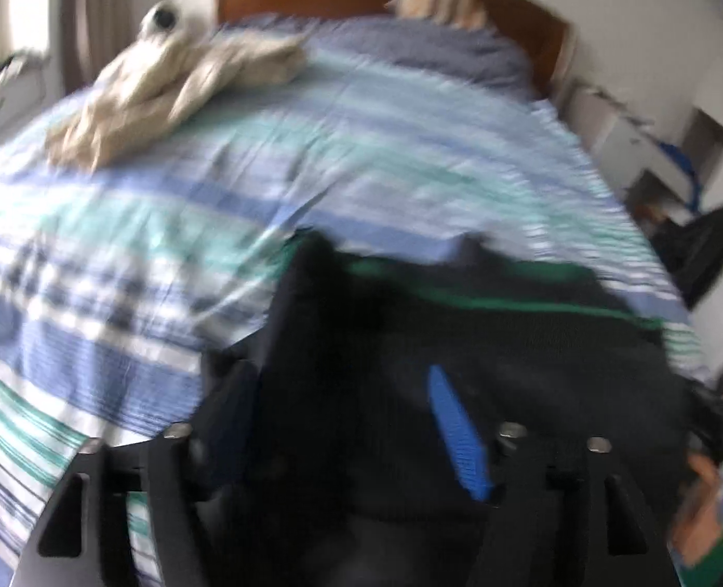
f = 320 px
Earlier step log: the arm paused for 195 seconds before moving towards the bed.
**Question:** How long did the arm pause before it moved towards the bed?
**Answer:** The arm paused for 195 seconds.

**Question:** What distance is the surface at <557, 66> from the camera at? [centimetres] Roughly is fine.
**Answer:** 112 cm

**Question:** The spot at <175, 90> — depth? [centimetres] Roughly is fine.
**Answer:** 41 cm

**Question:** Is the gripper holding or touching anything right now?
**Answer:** Possibly touching the black fabric

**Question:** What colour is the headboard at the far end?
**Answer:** The headboard is brown.

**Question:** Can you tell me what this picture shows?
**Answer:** A slightly blurry view of a bedroom, with dark fabric in front of the gripper and a crumpled beige cloth lying farther back.

